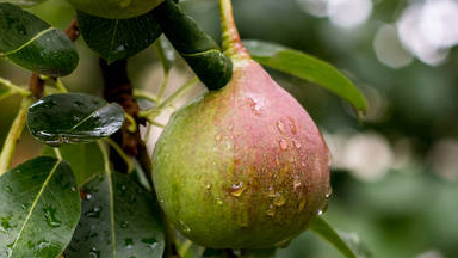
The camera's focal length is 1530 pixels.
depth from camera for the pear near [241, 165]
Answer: 473 mm
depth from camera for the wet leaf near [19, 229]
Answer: 475 mm
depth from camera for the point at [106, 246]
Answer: 500 mm
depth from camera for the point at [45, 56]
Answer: 496 mm
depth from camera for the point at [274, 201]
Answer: 477 mm
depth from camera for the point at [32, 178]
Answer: 495 mm
